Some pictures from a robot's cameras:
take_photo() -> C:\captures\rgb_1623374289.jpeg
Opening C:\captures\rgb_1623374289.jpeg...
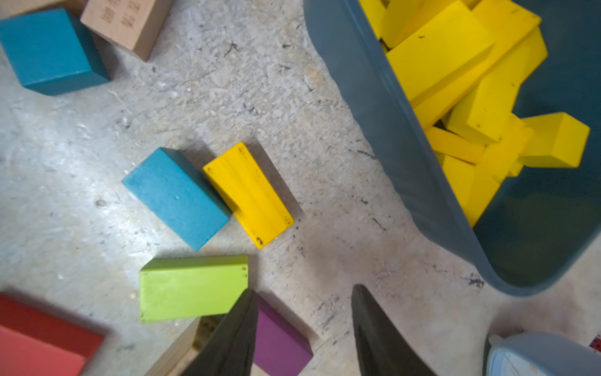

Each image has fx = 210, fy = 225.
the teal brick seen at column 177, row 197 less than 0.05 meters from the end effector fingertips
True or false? False.
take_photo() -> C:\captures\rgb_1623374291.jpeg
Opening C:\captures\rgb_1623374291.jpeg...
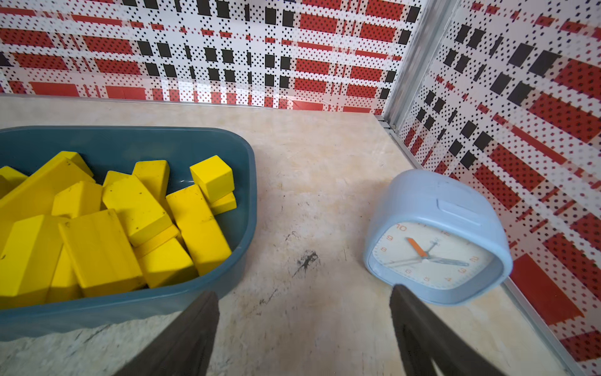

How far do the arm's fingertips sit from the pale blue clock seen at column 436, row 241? About 0.125 meters.
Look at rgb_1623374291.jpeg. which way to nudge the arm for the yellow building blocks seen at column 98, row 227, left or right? Left.
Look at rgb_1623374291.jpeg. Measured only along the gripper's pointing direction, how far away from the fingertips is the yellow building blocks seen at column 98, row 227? About 0.060 meters.
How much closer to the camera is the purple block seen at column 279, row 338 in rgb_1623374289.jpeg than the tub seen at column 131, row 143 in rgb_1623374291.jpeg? 0.068 meters.
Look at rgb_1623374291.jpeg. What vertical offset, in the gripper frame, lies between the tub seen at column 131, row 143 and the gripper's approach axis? Up by 0.028 meters.
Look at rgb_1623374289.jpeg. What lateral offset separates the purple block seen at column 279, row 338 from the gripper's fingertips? Left by 0.016 meters.
